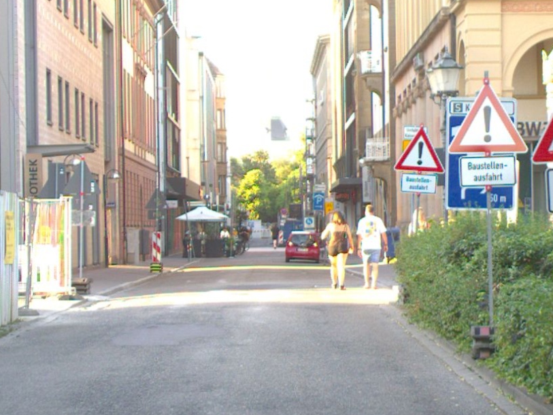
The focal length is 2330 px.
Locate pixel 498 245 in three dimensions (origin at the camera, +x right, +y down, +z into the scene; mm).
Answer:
(2514, 422, 26326)

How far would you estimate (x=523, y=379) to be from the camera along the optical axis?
2123cm

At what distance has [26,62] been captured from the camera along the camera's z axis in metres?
59.3

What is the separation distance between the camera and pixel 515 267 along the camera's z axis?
25.9 metres

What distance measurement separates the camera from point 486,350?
25.2m

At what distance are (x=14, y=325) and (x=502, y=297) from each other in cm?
994

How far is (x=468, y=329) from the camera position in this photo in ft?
93.3

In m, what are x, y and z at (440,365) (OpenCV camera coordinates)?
(1.72, 1.65, 24.40)

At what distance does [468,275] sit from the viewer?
2619cm

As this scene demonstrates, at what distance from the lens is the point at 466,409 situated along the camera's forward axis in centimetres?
1905

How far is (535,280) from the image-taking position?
2238cm

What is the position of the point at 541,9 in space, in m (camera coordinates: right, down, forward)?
(6.75, -5.01, 59.41)

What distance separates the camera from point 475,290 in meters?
28.0
